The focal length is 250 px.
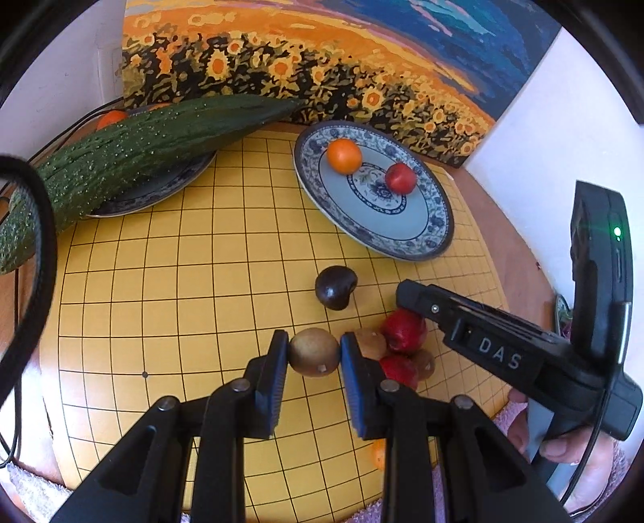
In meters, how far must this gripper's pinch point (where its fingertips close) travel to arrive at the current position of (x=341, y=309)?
0.032

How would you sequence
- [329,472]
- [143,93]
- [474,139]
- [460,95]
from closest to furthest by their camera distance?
[329,472] < [143,93] < [460,95] < [474,139]

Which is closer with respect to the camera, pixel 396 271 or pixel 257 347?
pixel 257 347

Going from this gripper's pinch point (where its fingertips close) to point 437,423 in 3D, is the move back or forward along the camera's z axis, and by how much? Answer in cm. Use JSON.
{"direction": "back", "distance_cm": 6.8}

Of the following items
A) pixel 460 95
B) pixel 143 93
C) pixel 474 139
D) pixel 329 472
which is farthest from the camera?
pixel 474 139

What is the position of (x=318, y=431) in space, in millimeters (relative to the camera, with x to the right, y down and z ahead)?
(4, 96, 128)

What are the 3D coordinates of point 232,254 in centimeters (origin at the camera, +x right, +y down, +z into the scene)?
(-5.2, -1.3, 15.7)

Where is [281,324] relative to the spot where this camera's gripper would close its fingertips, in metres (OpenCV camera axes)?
(-0.018, -0.004, 0.019)

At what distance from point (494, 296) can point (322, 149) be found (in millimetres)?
256

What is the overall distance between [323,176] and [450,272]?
15.6cm

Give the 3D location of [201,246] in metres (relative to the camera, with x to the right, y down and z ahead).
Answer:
(-0.073, -0.019, 0.152)

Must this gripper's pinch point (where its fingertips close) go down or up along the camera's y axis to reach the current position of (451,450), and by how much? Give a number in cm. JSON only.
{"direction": "down", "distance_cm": 2.0}

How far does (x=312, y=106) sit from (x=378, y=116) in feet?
0.279

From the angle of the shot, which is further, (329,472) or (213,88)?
(213,88)

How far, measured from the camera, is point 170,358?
11.9cm

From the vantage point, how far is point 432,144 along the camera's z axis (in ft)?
0.970

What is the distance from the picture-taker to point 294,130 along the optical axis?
0.240 m

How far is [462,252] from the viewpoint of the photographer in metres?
0.242

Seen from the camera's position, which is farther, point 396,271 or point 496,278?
point 496,278

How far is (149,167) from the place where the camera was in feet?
0.396

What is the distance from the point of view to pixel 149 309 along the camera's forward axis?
12.5 centimetres

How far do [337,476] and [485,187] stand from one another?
1.617ft

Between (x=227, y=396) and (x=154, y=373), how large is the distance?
0.077 metres

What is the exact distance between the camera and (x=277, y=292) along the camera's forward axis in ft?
0.515

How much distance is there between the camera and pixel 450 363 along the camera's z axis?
0.178 metres

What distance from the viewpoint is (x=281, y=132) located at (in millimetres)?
232

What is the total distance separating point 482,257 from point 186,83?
388mm
